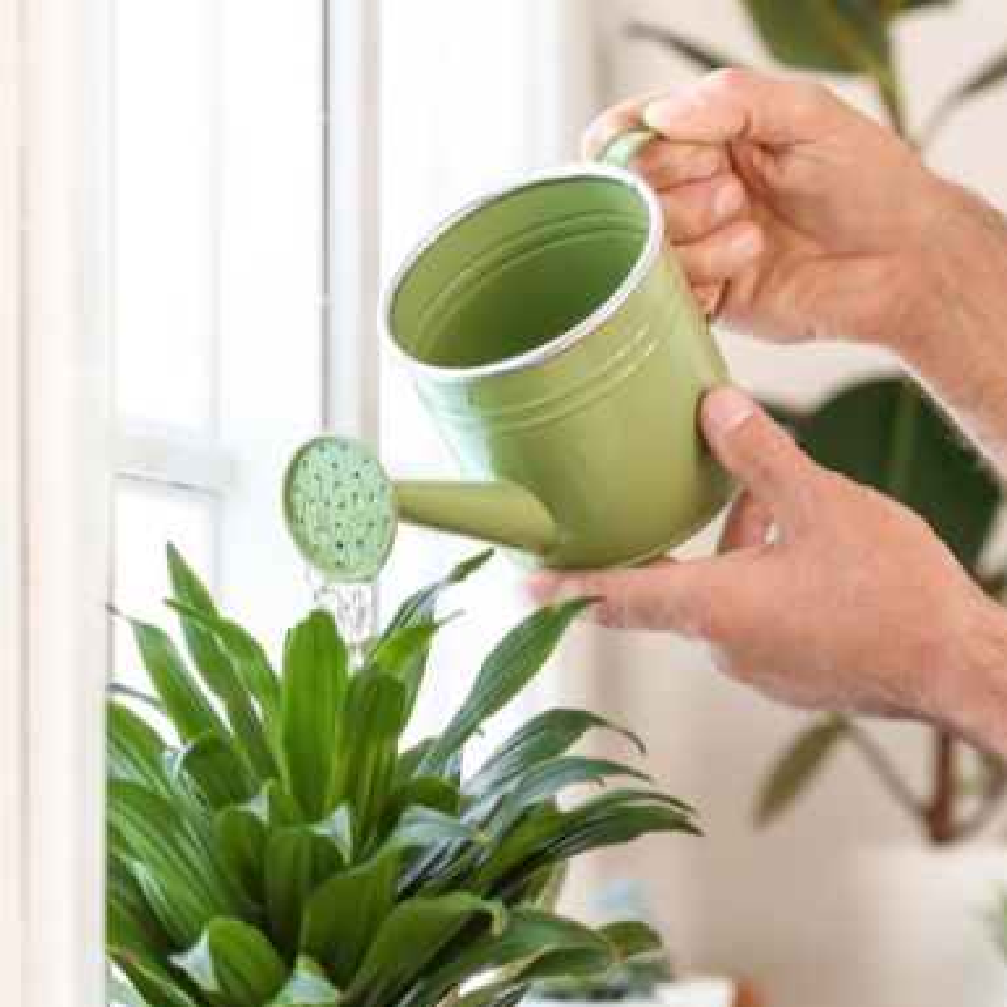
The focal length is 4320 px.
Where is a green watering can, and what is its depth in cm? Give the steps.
Pixel: (534, 388)
Opposite edges: (372, 576), (660, 210)
Size in pixels = √((660 − 372)² + (576 − 210)²) = 466 px
True size ≈ 17.3 cm
Depth = focal length × true size ÷ size in pixels = 4320 × 17.3 ÷ 466 = 160.4 cm
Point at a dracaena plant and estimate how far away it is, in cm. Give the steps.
Pixel: (349, 853)
Opposite edges: (108, 817), (652, 932)
Size in pixels = √((652 − 108)² + (932 − 817)²) = 556 px
True size ≈ 20.4 cm
Depth = focal length × true size ÷ size in pixels = 4320 × 20.4 ÷ 556 = 158.5 cm
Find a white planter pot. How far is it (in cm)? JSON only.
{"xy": [950, 971], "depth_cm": 272.8}
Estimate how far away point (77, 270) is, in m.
1.470
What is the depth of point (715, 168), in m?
1.815
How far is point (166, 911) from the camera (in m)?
1.578
